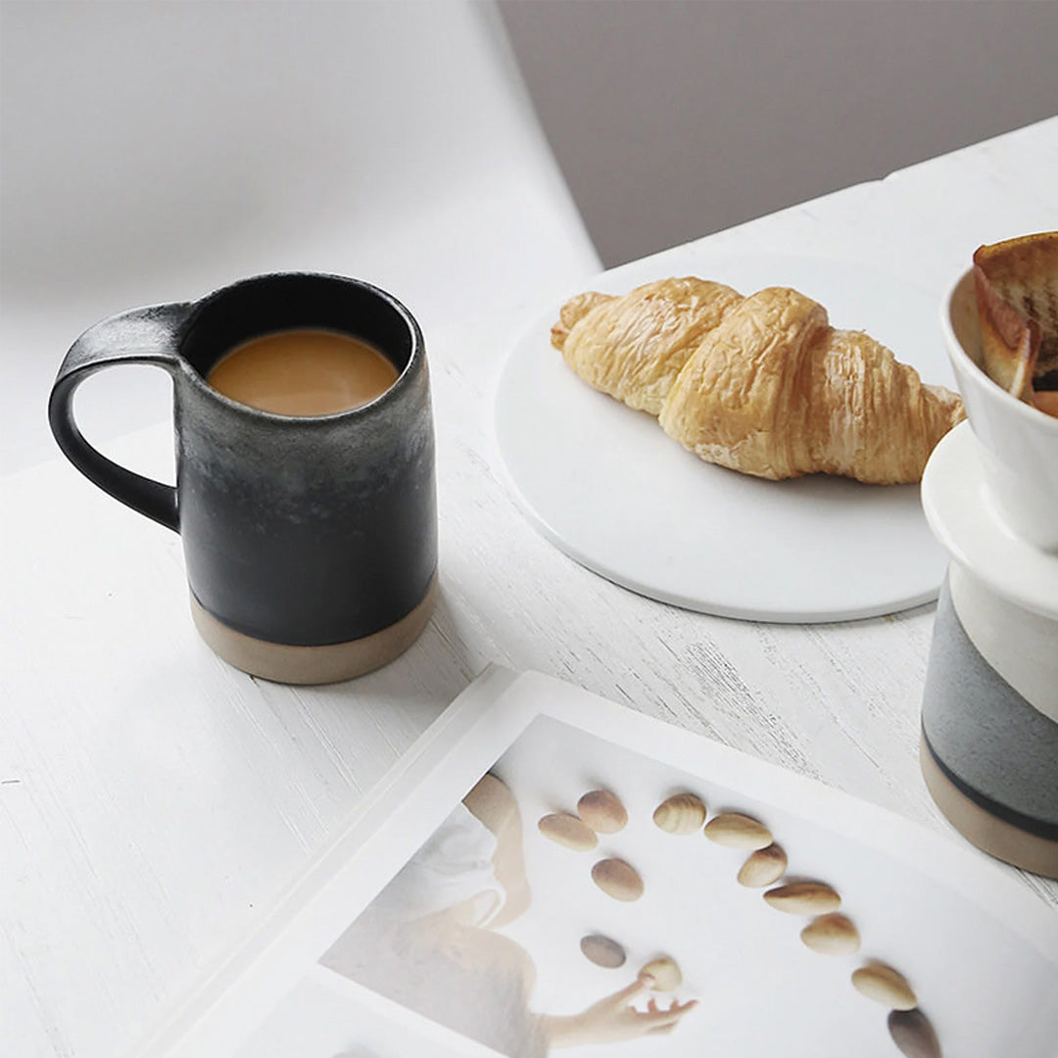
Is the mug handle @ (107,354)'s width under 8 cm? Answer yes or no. yes
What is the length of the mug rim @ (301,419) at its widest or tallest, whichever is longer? about 8.3 cm
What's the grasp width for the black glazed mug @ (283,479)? about 9.6 cm
